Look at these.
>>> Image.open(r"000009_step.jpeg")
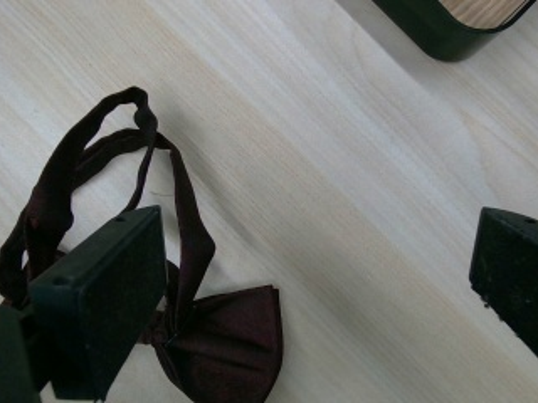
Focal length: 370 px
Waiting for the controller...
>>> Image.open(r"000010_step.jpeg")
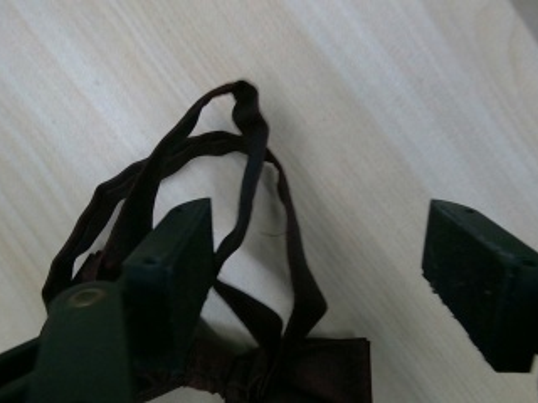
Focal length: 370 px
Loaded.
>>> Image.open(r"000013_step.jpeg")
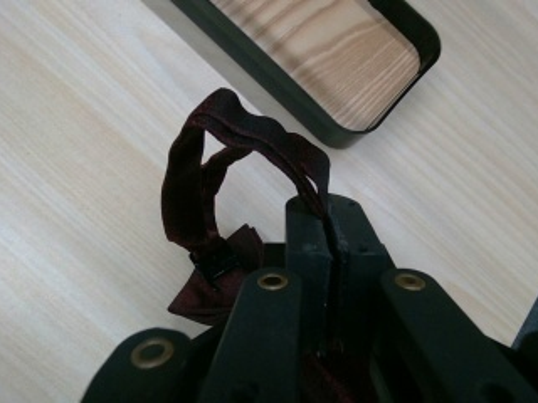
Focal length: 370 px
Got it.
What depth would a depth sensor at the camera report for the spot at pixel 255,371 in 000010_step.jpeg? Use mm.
140
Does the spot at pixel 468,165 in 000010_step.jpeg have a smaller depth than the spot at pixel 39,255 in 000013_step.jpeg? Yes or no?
yes
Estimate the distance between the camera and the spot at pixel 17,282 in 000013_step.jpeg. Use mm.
186
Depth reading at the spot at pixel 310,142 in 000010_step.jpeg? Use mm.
138
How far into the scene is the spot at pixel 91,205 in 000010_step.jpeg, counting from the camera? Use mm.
144
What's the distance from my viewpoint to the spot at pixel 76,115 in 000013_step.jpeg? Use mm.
206
